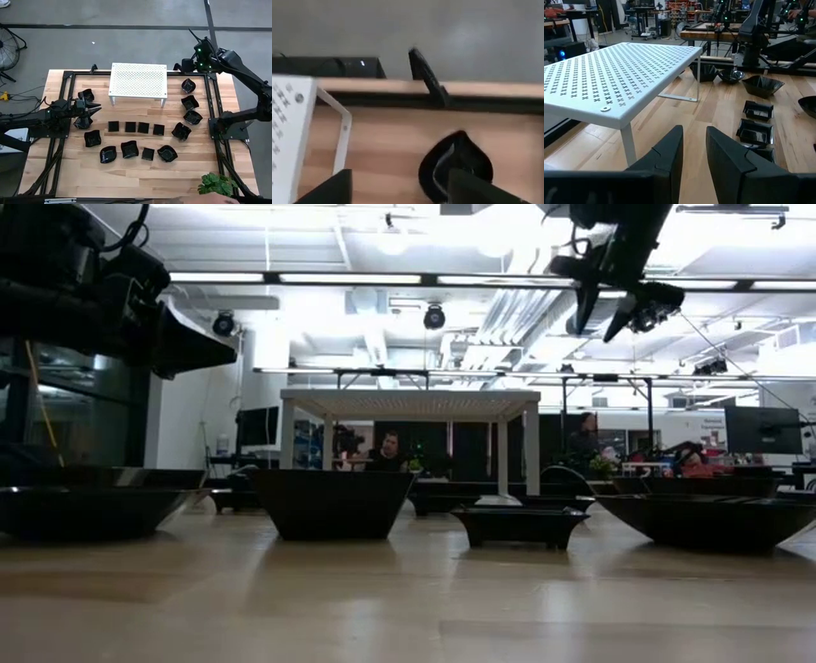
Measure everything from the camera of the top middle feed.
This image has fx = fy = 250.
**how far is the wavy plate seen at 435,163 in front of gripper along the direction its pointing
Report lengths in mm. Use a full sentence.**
The remaining forward travel before the fingers are even with the wavy plate seen at 435,163 is 194 mm.

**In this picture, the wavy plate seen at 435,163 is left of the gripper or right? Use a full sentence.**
Aligning the TCP with the wavy plate seen at 435,163 requires a shift to the right.

